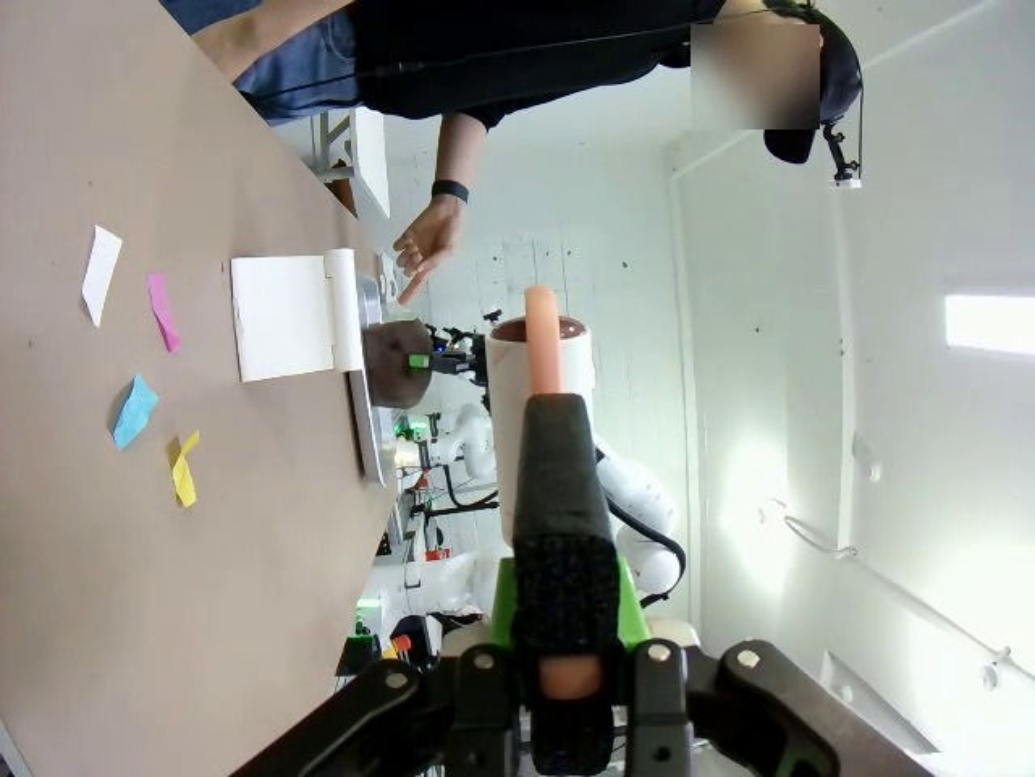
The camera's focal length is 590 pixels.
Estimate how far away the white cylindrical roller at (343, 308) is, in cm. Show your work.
Physical size ~ 10.7 cm
Edges: (338, 249), (350, 371)
Size in pixels = sqrt((350 - 338)**2 + (371 - 249)**2) = 123 px
Depth = focal length * physical size / size in pixels = 590 * 10.7 / 123 = 51.3 cm
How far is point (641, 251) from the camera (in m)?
3.94
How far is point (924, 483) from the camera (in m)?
1.85
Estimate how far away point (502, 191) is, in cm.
389.6
